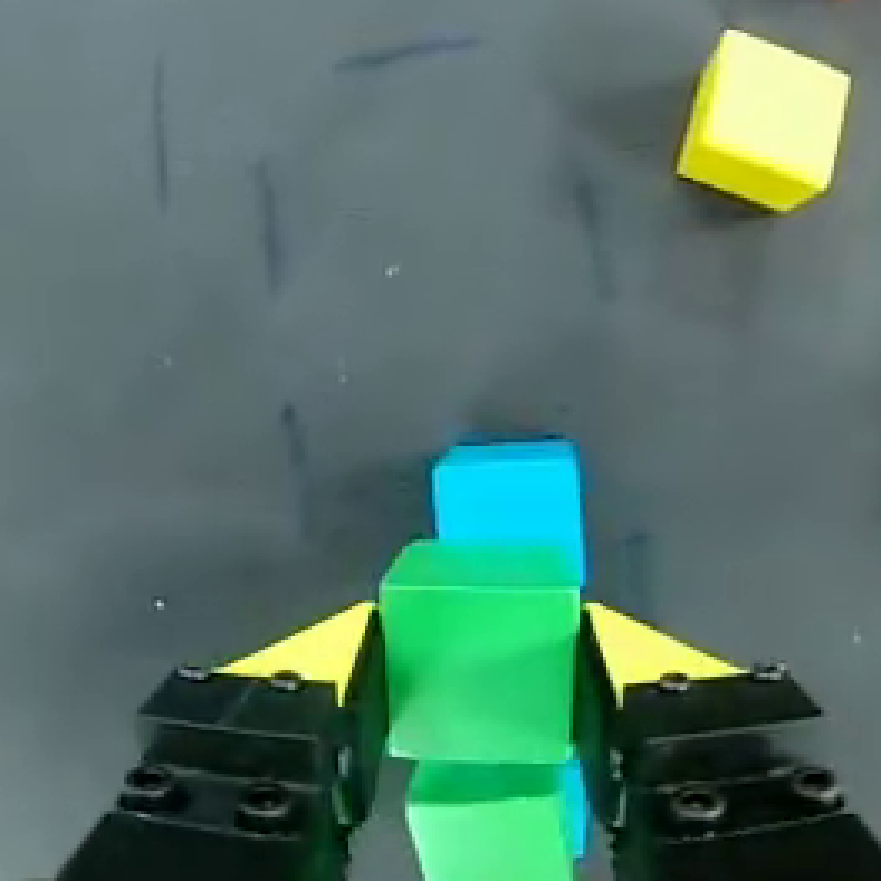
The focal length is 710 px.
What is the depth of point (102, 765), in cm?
18.5
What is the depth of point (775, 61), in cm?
14.0
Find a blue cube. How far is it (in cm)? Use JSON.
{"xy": [514, 494], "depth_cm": 14.5}
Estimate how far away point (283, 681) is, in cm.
8.1
